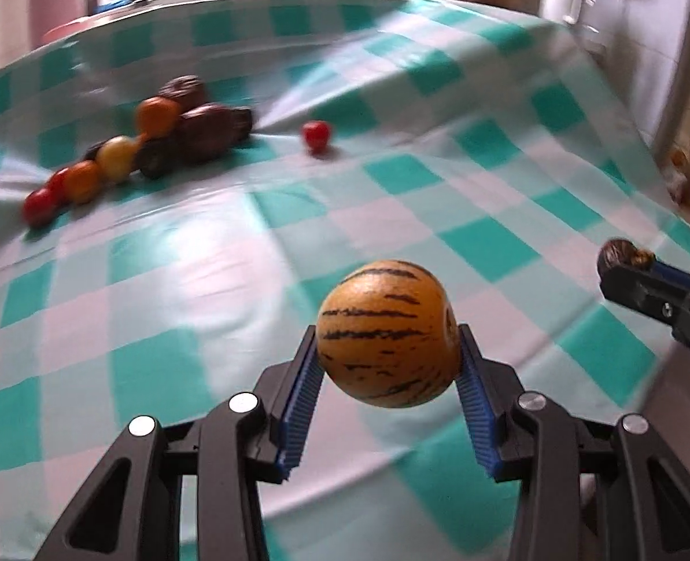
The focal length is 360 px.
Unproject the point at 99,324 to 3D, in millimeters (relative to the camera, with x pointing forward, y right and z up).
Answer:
(182, -153, -30)

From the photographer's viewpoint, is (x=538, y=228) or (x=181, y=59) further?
(x=181, y=59)

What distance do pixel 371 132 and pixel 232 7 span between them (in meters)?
0.284

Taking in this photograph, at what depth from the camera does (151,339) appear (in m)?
0.178

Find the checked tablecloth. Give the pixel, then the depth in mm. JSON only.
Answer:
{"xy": [450, 168], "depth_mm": 315}

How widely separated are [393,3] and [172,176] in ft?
1.522

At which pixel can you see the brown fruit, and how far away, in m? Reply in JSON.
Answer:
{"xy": [620, 255], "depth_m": 0.133}

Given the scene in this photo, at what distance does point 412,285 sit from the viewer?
0.324 ft

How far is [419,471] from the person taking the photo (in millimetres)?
131

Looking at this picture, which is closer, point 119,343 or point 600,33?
point 119,343

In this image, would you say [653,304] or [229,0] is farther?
[229,0]

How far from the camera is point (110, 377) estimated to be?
15.9 centimetres

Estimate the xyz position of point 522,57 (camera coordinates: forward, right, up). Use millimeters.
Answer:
(320, 203, 260)

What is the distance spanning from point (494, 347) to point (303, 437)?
125mm

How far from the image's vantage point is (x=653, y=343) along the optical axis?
16.5cm

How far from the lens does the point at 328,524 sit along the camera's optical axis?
4.56 inches

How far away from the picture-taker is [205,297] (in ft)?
0.660

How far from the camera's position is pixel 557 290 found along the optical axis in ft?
0.667

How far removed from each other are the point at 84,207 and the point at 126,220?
0.250ft
